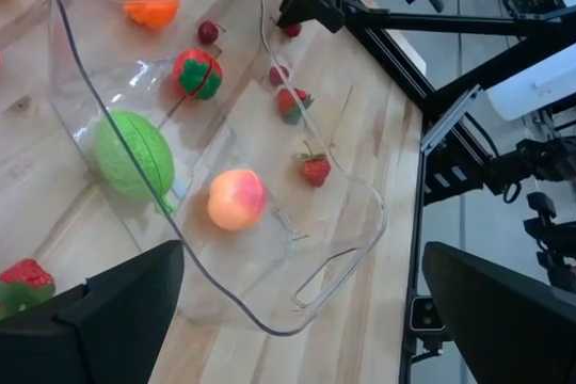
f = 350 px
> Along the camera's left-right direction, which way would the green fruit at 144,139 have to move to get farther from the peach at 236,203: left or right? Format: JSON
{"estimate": "left"}
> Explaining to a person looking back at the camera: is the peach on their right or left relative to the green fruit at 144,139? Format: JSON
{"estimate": "left"}
